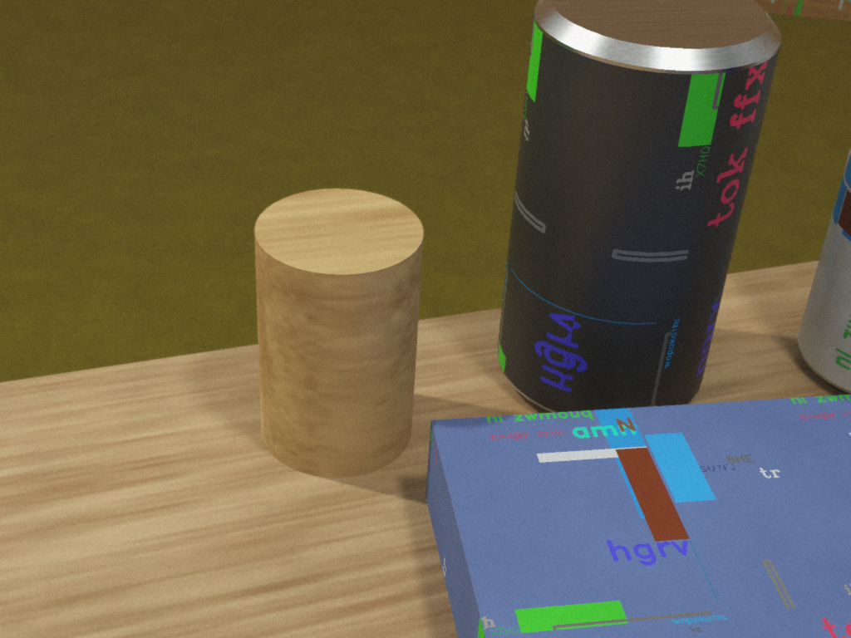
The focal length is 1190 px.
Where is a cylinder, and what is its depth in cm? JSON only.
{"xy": [337, 329], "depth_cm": 30.9}
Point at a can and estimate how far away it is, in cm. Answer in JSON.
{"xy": [629, 195], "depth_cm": 31.4}
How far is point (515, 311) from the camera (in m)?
0.359
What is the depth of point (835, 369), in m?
0.378
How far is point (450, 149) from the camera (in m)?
2.223
